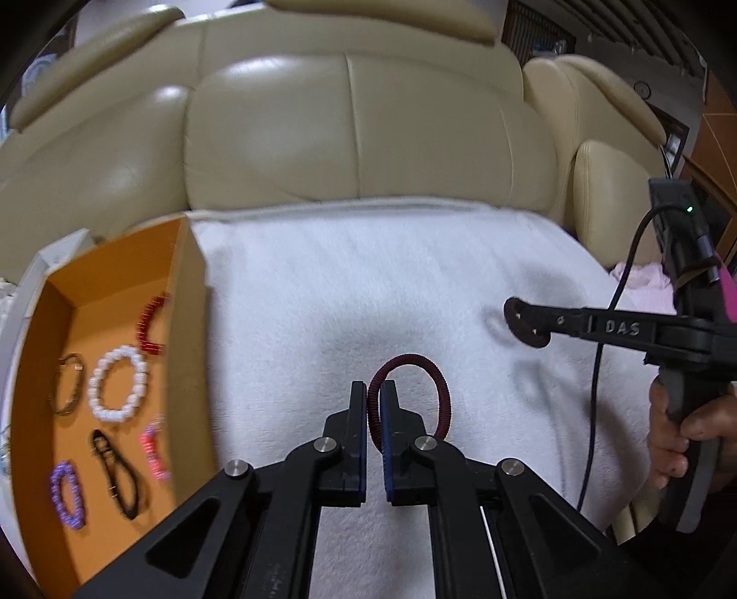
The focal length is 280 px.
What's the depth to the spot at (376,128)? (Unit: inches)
12.4

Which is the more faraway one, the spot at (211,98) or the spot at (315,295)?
spot at (211,98)

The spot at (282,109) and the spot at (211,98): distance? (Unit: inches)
5.0

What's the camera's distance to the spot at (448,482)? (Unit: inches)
2.4

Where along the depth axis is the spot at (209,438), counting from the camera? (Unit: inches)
5.8

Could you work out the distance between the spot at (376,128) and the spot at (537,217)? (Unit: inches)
13.2

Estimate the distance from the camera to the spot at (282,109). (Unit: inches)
11.3

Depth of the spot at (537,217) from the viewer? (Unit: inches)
17.2

